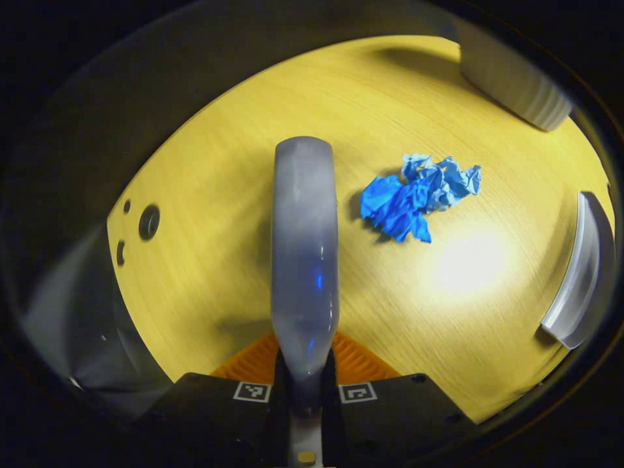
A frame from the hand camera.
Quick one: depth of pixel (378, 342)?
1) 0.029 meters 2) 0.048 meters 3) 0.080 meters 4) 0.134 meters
4
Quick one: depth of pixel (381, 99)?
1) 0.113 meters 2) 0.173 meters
2
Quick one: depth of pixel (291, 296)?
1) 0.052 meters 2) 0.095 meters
2
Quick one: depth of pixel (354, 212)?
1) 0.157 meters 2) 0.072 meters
1
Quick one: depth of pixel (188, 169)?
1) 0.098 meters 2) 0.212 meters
2
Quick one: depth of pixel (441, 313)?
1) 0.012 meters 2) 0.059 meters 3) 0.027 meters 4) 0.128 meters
4
